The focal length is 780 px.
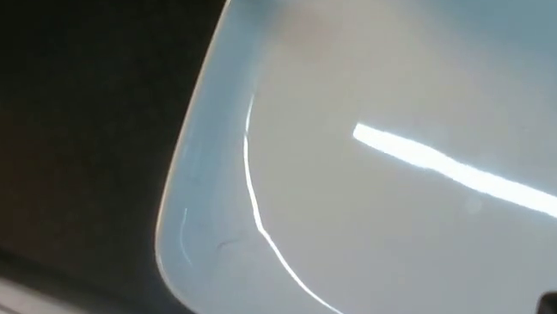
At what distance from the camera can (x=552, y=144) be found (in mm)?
353

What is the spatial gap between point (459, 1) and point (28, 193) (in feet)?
0.731

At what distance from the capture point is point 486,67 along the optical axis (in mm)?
363

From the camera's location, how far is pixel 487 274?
1.126 ft

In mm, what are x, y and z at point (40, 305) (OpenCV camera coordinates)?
(-108, 68, 362)

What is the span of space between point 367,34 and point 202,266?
0.133m

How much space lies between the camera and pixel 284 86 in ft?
1.211

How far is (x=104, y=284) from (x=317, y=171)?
10.9cm

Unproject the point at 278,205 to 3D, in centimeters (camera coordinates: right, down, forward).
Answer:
(0.0, 2.2, 35.7)

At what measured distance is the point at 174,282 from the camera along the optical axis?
1.106ft

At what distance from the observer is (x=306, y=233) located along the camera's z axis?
0.353m

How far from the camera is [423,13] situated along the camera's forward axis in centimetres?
37.1

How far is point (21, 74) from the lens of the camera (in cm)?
38.3

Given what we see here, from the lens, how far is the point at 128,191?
366mm

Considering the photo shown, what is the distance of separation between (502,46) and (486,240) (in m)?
0.092

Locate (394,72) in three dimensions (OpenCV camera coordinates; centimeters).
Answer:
(5.5, -4.0, 36.6)

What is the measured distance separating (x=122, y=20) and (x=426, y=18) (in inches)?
5.84

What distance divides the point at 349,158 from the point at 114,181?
0.110 metres
